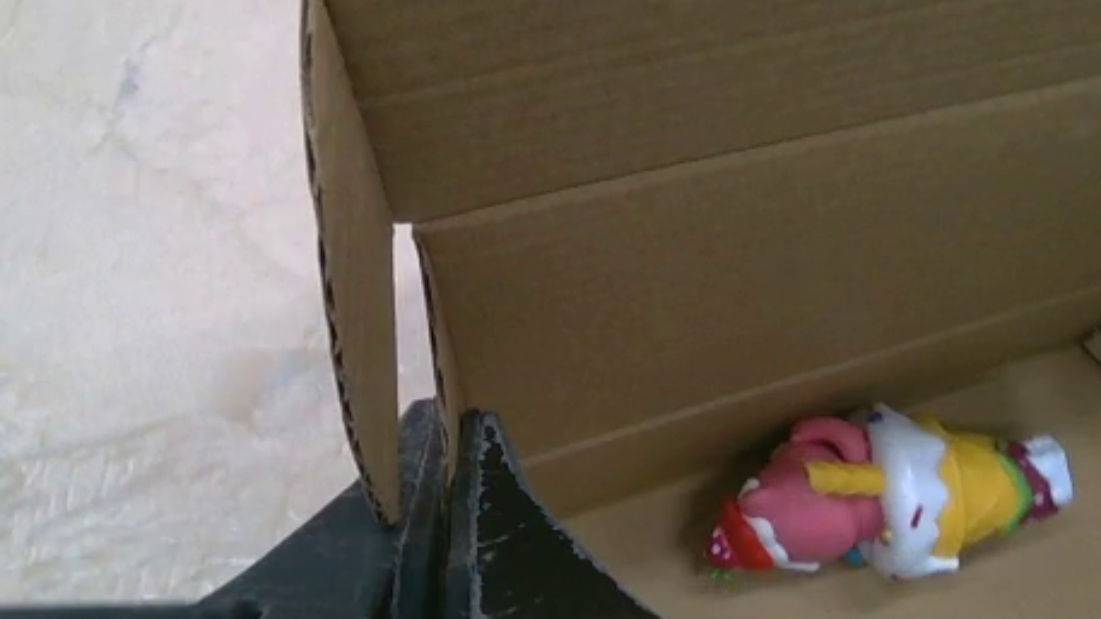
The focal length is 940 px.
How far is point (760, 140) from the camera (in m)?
0.131
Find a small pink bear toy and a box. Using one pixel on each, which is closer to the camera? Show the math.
Small pink bear toy: at (890, 490), depth ≈ 20.2 cm
Box: at (762, 148), depth ≈ 13.3 cm
Depths: 13.3 < 20.2
Closer: box
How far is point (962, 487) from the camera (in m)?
0.205
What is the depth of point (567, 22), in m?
0.105
